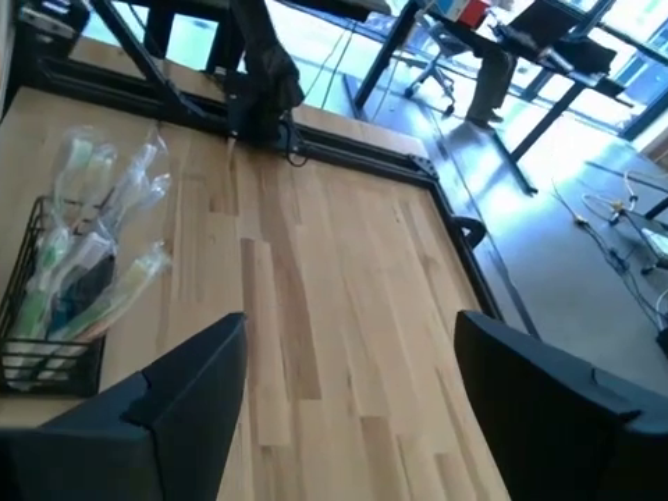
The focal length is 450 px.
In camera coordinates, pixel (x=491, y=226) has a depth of 2.71 m.
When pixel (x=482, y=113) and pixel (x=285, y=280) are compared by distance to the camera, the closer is pixel (x=285, y=280).
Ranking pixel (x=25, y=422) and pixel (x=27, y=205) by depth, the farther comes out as pixel (x=27, y=205).
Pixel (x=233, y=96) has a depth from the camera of 0.78 m.
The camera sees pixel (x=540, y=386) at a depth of 0.07 m.
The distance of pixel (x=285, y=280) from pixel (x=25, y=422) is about 0.32 m.
